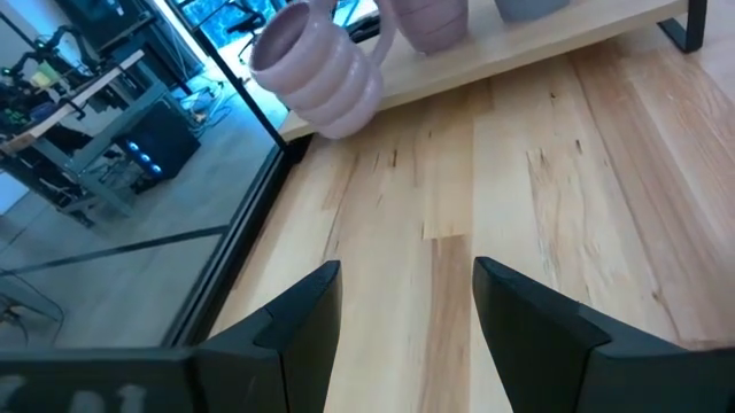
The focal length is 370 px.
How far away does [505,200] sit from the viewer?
0.912 ft

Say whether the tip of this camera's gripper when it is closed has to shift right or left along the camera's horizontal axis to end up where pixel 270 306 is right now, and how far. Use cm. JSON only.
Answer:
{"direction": "left", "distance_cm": 3.0}

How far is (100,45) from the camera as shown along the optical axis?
3.193 meters

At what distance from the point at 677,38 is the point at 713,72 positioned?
0.055m

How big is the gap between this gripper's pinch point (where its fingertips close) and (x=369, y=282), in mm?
177

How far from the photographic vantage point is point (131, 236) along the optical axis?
261.3 centimetres

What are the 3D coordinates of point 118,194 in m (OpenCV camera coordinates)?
(-2.172, -0.140, 3.171)

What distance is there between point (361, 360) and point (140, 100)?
3.574 m

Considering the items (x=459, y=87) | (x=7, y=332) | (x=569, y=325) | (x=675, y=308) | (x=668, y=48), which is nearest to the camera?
(x=569, y=325)

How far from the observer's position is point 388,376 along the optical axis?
225 mm

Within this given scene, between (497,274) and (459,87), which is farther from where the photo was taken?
(459,87)

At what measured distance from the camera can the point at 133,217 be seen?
9.267ft

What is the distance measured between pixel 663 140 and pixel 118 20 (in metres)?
4.267

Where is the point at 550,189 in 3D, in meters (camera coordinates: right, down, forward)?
(0.129, -0.015, 0.266)

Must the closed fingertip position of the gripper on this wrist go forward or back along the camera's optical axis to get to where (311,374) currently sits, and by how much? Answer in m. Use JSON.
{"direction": "back", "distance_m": 0.035}

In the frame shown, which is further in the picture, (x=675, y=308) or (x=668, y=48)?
(x=668, y=48)

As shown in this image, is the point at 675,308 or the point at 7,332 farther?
the point at 7,332

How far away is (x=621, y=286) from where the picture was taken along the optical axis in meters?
0.200

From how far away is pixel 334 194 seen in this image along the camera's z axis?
38.4 centimetres

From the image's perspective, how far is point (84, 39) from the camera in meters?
3.112

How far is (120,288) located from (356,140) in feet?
7.696

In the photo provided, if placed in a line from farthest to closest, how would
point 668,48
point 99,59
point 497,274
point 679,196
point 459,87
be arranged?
point 99,59 > point 459,87 > point 668,48 > point 679,196 > point 497,274

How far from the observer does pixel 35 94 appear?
2771 mm

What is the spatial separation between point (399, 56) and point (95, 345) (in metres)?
2.216

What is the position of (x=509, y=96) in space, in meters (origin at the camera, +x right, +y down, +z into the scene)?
(0.136, -0.112, 0.365)

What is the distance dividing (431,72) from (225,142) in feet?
9.813

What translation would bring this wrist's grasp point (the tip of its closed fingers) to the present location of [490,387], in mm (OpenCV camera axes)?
(53, 74, 86)
